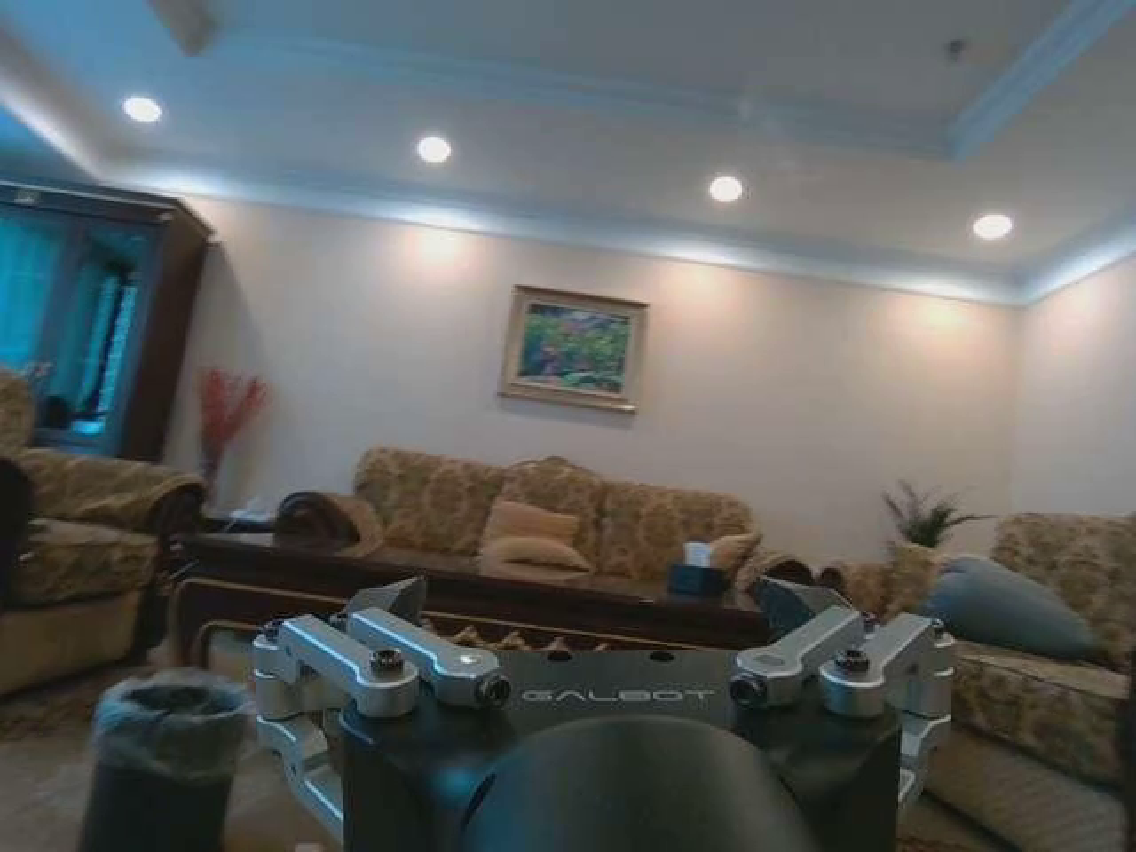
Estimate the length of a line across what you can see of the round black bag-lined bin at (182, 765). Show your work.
True size ~ 21.6 cm
Edge pixels: (94, 755), (235, 772)
Apparent size = sqrt((235 - 94)**2 + (772 - 755)**2) = 142 px
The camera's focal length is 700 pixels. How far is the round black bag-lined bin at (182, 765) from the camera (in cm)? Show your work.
Depth = focal length * true size / apparent size = 700 * 21.6 / 142 = 106.5 cm
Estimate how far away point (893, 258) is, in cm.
429.9
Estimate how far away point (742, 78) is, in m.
3.08
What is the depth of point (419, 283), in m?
4.19
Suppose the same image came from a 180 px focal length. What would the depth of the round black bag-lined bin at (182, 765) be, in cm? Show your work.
Depth = focal length * true size / apparent size = 180 * 21.6 / 142 = 27.4 cm
